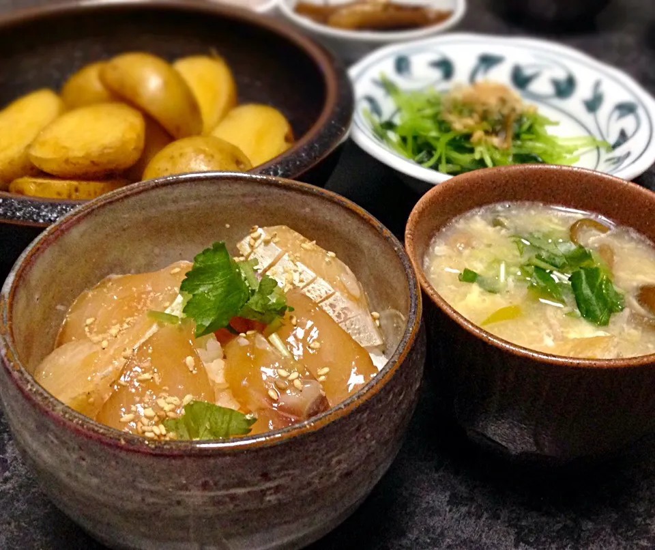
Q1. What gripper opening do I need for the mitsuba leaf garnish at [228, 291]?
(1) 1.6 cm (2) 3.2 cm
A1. (2)

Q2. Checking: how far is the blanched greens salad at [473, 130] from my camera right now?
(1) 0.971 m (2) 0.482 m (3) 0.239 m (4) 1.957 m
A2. (2)

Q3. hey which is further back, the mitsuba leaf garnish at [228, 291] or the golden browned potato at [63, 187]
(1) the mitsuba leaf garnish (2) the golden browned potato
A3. (2)

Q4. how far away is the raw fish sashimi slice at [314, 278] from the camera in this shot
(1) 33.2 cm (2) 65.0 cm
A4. (1)

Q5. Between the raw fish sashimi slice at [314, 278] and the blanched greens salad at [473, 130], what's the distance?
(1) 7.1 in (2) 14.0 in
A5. (1)

